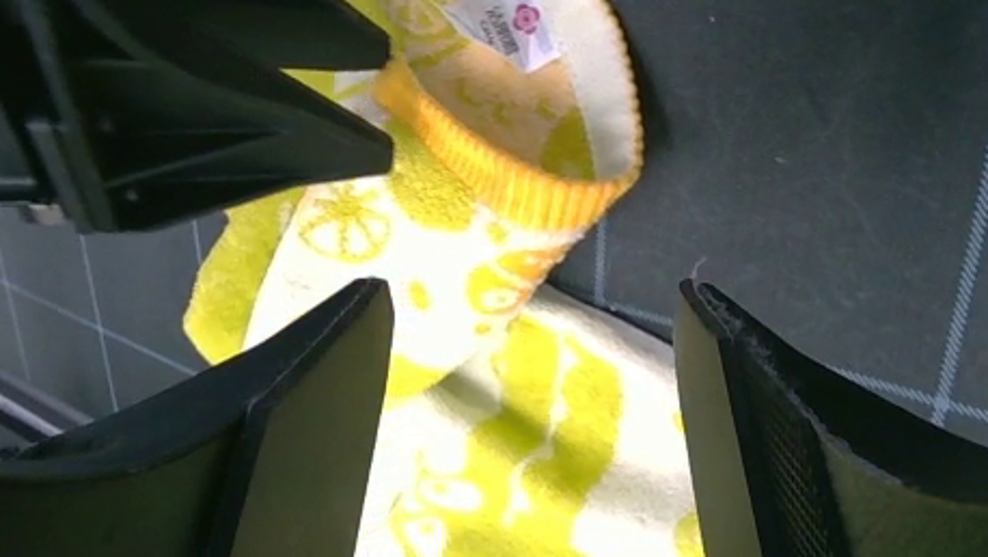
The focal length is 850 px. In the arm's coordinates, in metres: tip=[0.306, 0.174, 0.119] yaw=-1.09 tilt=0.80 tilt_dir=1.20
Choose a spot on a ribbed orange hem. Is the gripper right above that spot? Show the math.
Ribbed orange hem: pixel (529, 197)
Where the gripper would land: (749, 169)
Offset right in the image ≈ -0.049 m
Offset up in the image ≈ -0.008 m
Image right, in the arm's axes = (cos(yaw), sin(yaw)) = (cos(-1.09), sin(-1.09)) = (0.462, -0.887)
Image up, in the arm's axes = (-sin(yaw), cos(yaw)) = (0.887, 0.462)
Move = offset right × image right + offset up × image up = -0.049 × (0.462, -0.887) + (-0.008) × (0.887, 0.462) = (-0.030, 0.040) m
Target = tip + move = (0.306, 0.174) + (-0.030, 0.040) = (0.276, 0.214) m
Distance to move = √((-0.030)² + 0.040²) = 0.050 m
Lined up (within 0.02 m)? 0.050 ≥ 0.02, so no
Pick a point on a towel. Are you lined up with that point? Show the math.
Towel: pixel (529, 534)
Where the gripper would land: (749, 169)
Offset right in the image ≈ -0.071 m
Offset up in the image ≈ -0.152 m
Image right, in the arm's axes = (cos(yaw), sin(yaw)) = (cos(-1.09), sin(-1.09)) = (0.462, -0.887)
Image up, in the arm's axes = (-sin(yaw), cos(yaw)) = (0.887, 0.462)
Move = offset right × image right + offset up × image up = -0.071 × (0.462, -0.887) + (-0.152) × (0.887, 0.462) = (-0.168, -0.007) m
Target = tip + move = (0.306, 0.174) + (-0.168, -0.007) = (0.138, 0.167) m
Distance to move = √((-0.168)² + (-0.007)²) = 0.168 m
Lined up (within 0.02 m)? 0.168 ≥ 0.02, so no
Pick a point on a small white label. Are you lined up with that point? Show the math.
Small white label: pixel (501, 16)
Where the gripper would land: (749, 169)
Offset right in the image ≈ -0.081 m
Offset up in the image ≈ 0.038 m
Image right, in the arm's axes = (cos(yaw), sin(yaw)) = (cos(-1.09), sin(-1.09)) = (0.462, -0.887)
Image up, in the arm's axes = (-sin(yaw), cos(yaw)) = (0.887, 0.462)
Move = offset right × image right + offset up × image up = -0.081 × (0.462, -0.887) + 0.038 × (0.887, 0.462) = (-0.004, 0.089) m
Target = tip + move = (0.306, 0.174) + (-0.004, 0.089) = (0.302, 0.263) m
Distance to move = √((-0.004)² + 0.089²) = 0.089 m
Lined up (within 0.02 m)? 0.089 ≥ 0.02, so no
